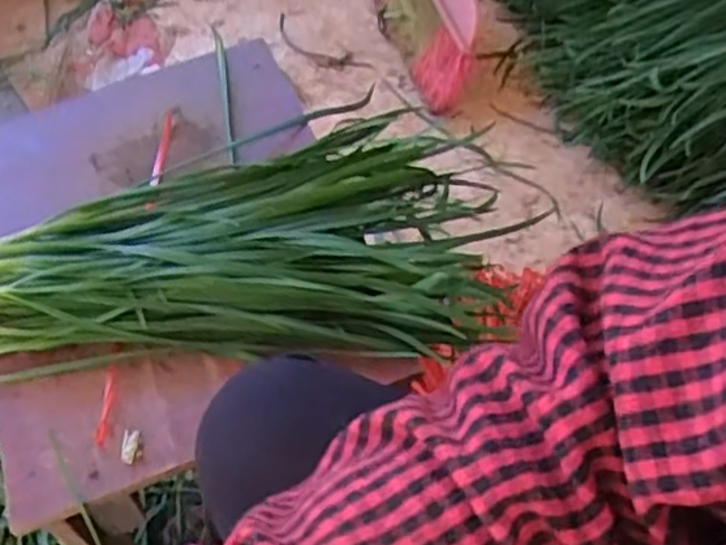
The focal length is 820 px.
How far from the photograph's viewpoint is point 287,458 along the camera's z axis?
447 millimetres

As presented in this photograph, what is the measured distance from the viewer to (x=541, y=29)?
118.8cm

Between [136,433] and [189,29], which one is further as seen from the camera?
[189,29]

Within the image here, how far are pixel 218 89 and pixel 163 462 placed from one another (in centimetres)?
39.1

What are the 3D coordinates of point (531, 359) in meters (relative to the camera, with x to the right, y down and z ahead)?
(0.068, 0.035, 0.335)

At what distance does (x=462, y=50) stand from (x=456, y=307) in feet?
2.200

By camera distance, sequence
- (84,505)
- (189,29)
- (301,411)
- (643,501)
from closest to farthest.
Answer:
(643,501)
(301,411)
(84,505)
(189,29)

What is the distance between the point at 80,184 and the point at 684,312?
620mm

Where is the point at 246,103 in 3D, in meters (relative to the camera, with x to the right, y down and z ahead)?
(-0.114, -0.165, 0.802)

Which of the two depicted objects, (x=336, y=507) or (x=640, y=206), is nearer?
(x=336, y=507)

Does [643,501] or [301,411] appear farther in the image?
[301,411]

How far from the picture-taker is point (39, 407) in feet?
2.020

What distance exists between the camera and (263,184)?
27.71 inches

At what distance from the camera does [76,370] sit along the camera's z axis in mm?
632

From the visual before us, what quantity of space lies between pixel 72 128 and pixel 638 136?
664 mm

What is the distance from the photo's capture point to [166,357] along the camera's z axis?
62.8cm

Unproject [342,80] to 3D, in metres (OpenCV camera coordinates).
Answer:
(-0.032, -0.289, 1.235)

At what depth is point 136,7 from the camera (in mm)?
1414

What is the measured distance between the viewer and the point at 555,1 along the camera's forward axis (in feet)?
3.900

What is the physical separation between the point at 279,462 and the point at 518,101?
86.5 cm

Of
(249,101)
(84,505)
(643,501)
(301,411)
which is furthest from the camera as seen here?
(249,101)

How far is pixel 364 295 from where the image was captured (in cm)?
62.0

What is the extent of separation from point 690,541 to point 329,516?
4.85 inches
